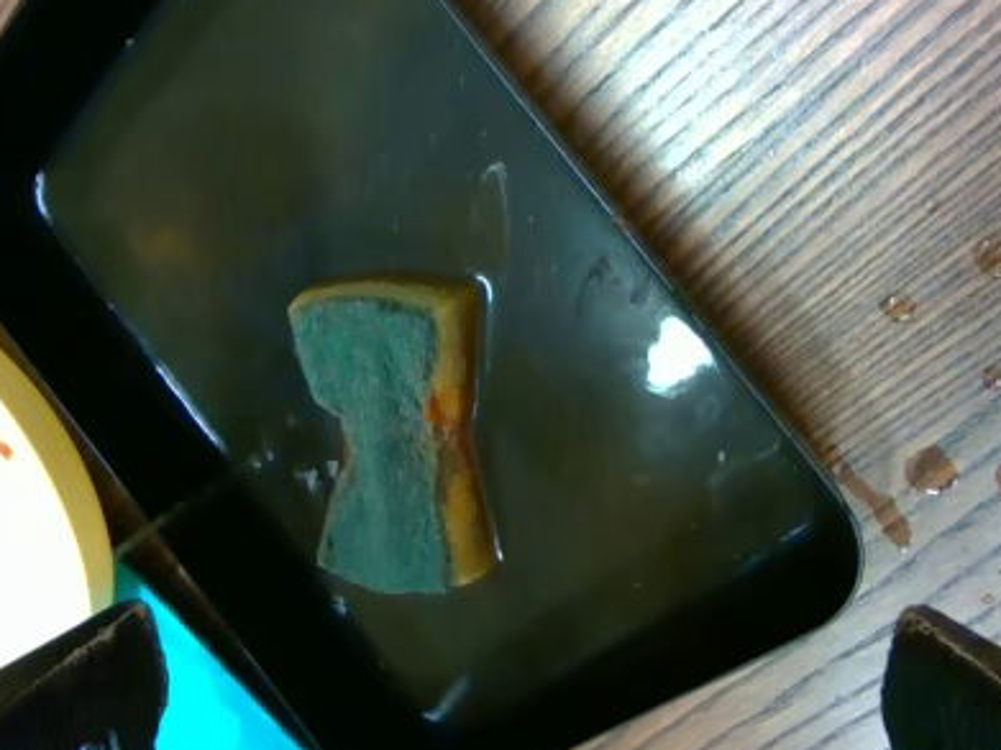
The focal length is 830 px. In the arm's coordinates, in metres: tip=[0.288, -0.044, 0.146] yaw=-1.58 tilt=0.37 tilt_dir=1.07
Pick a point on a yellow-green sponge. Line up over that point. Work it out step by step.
Yellow-green sponge: pixel (395, 431)
Spot straight below the gripper: (697, 340)
Error right in the image ≈ -0.082 m
Error up in the image ≈ -0.028 m
Image right, in the arm's axes = (cos(yaw), sin(yaw)) = (cos(-1.58), sin(-1.58)) = (-0.009, -1.000)
Image up, in the arm's axes = (-sin(yaw), cos(yaw)) = (1.000, -0.009)
Move = error right · image right + error up · image up = -0.082 · (-0.009, -1.000) + (-0.028) · (1.000, -0.009) = (-0.027, 0.082) m
Goal = tip + move = (0.288, -0.044) + (-0.027, 0.082) = (0.261, 0.038) m
Length of the move = √((-0.027)² + 0.082²) = 0.086 m
Lined up before the move (within 0.02 m)? 0.086 ≥ 0.02, so no
